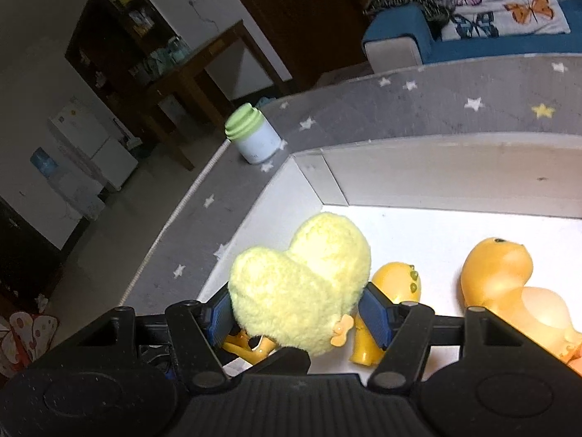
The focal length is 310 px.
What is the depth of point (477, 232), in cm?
20.2
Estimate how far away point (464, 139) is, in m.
0.177
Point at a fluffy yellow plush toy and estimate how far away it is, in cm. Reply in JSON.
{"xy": [297, 297], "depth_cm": 11.3}
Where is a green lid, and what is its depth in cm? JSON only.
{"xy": [246, 118], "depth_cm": 42.0}
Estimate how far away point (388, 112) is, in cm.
37.1
